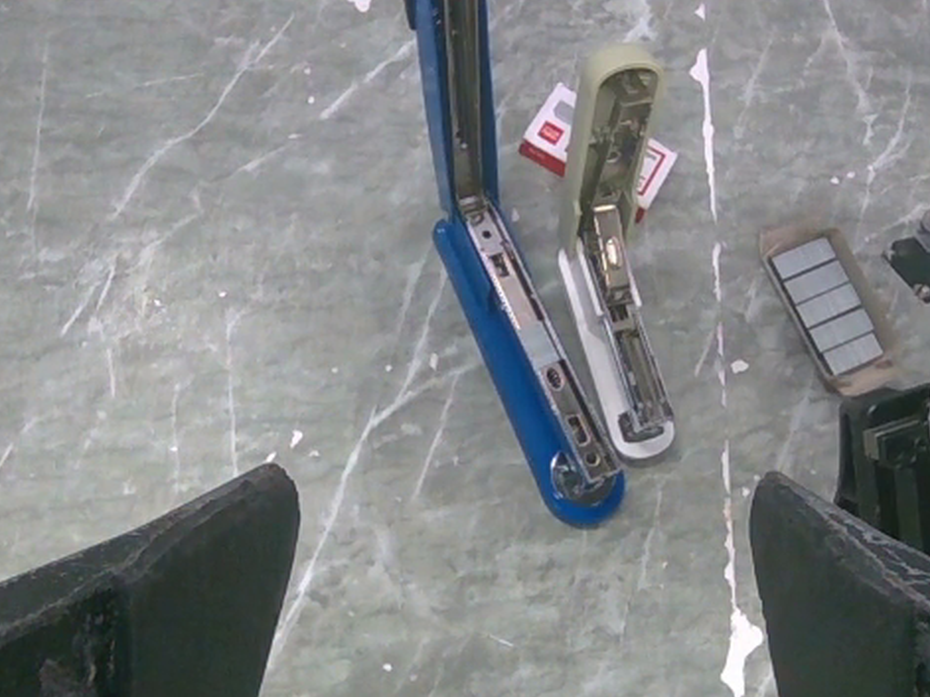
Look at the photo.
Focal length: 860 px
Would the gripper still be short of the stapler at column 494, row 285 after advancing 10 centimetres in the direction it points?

yes

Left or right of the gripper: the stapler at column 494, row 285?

left

